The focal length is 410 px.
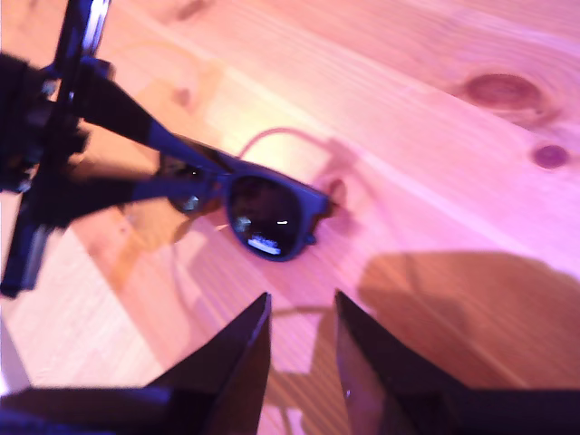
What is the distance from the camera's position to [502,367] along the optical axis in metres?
0.17

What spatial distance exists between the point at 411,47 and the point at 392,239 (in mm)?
112

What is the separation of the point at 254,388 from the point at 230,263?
0.15 meters

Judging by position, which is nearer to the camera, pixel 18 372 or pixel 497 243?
pixel 497 243

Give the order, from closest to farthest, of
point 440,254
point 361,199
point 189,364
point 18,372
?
point 189,364
point 440,254
point 361,199
point 18,372

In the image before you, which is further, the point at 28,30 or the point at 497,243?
the point at 28,30

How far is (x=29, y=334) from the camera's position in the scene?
33.6cm

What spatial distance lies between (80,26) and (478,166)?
0.652 ft

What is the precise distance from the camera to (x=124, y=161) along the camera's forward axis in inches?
12.95

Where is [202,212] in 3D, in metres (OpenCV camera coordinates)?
(-0.063, -0.005, 0.275)

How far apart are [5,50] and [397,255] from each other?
54.9 centimetres

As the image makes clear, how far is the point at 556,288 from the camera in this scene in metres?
0.17

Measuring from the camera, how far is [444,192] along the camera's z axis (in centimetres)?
20.3

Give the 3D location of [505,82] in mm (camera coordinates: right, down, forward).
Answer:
(103, -68, 203)

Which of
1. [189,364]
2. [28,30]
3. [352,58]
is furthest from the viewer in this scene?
[28,30]

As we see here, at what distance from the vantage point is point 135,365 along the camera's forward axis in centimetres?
26.8

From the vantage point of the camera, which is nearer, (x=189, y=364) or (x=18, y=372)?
(x=189, y=364)

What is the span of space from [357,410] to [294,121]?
0.19 metres

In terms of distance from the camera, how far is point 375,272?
0.21 meters

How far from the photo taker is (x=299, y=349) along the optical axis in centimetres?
21.6

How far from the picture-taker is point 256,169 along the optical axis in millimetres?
227

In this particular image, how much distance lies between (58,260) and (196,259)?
0.15 metres

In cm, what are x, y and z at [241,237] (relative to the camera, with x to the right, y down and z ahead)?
(-3.1, 1.0, 23.5)
